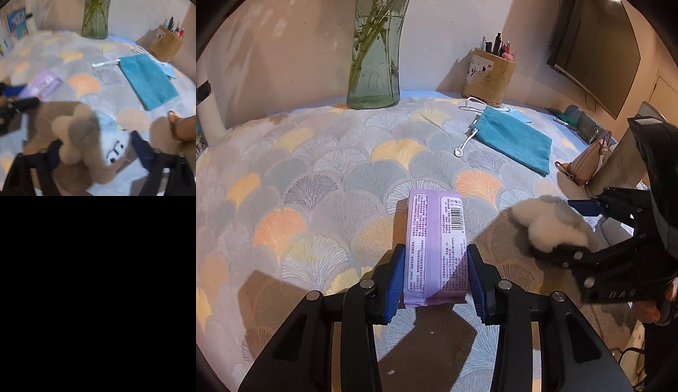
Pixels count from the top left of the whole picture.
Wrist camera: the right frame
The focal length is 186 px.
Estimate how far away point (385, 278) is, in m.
0.08
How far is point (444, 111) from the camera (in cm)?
26.4
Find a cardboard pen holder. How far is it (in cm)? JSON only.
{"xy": [487, 75], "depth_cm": 29.1}
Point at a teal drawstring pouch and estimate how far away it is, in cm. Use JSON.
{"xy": [512, 143], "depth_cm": 24.6}
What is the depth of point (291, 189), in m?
0.13
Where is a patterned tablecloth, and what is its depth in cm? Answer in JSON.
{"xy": [323, 169], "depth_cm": 15.6}
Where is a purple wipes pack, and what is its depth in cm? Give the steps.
Location: (435, 243)
Opposite edges: (406, 248), (466, 248)
Size in the image = 466 - 406 = 60 px
Real size ≈ 3.8 cm
Distance from the camera = focal length * real size / size in the image = 186 * 3.8 / 60 = 11.8 cm
